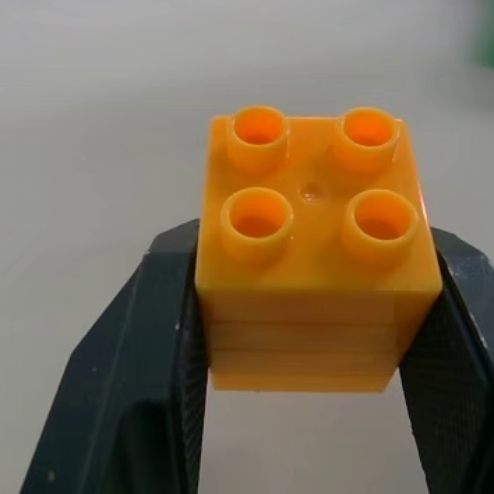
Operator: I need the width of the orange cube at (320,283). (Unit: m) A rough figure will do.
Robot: About 0.03m.
